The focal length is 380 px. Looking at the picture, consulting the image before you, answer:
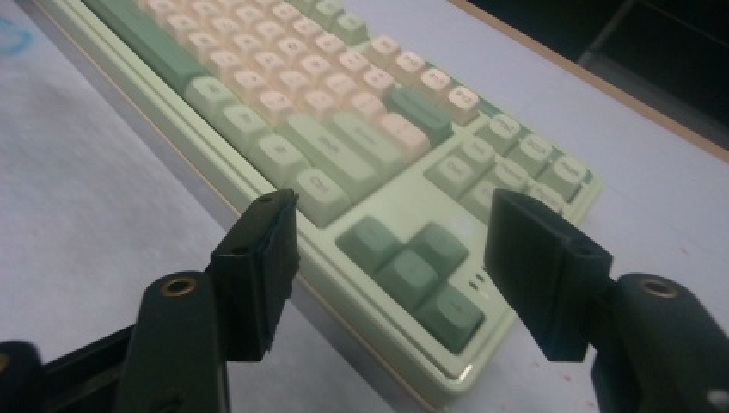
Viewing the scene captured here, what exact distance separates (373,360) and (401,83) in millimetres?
148

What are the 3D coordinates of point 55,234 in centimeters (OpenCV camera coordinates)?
(-11.3, 1.1, 13.6)

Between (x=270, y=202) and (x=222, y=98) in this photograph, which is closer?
(x=270, y=202)

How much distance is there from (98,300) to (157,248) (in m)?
0.026

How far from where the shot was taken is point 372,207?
6.08 inches

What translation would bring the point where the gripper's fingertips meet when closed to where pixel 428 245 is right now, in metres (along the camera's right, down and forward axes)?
(0.016, 0.008, 0.028)

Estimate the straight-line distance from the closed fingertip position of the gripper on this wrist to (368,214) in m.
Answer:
0.040

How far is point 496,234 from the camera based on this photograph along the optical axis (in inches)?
4.10

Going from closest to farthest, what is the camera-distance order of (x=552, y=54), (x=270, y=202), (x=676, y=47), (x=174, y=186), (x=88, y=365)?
(x=88, y=365) → (x=270, y=202) → (x=174, y=186) → (x=552, y=54) → (x=676, y=47)

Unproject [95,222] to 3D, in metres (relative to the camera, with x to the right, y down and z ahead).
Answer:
(-0.104, 0.006, 0.143)

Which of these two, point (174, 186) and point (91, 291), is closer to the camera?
point (91, 291)

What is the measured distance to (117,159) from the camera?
165 millimetres

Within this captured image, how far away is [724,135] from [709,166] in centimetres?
132.6

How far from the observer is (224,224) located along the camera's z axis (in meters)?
0.157

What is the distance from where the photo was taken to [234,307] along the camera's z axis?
7.4 centimetres

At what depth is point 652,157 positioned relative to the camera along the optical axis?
0.300 meters

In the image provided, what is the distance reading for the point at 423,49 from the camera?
31.8cm

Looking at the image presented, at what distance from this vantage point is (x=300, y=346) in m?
0.134

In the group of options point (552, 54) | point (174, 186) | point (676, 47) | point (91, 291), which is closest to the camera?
point (91, 291)

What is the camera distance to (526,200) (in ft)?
0.317

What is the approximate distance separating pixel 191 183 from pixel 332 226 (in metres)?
0.071

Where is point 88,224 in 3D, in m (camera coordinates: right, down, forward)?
(-0.105, 0.007, 0.142)

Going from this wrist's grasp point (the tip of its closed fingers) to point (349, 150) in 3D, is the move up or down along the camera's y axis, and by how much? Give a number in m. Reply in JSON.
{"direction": "up", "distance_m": 0.031}

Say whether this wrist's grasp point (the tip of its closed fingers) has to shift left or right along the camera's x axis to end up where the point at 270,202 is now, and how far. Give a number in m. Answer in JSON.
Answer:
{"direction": "left", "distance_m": 0.033}

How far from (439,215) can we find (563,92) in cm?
25.3

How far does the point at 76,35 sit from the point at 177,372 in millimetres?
222

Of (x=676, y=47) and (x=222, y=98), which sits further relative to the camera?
(x=676, y=47)
